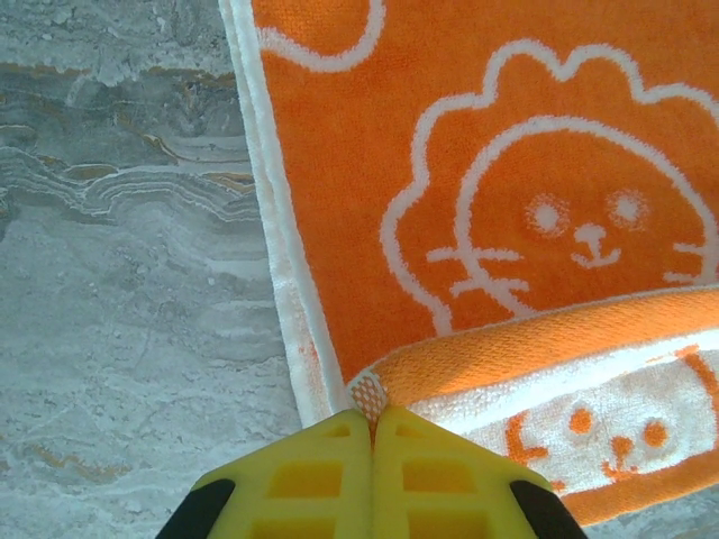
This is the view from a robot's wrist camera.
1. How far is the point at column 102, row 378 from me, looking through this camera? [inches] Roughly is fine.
6 in.
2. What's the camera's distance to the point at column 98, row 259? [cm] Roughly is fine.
16 cm.
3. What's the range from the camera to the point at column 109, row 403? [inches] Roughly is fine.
6 in.
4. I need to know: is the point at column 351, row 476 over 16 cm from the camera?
No.
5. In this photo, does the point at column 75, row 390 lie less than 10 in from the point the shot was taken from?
Yes.
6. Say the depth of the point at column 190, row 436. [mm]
161 mm.
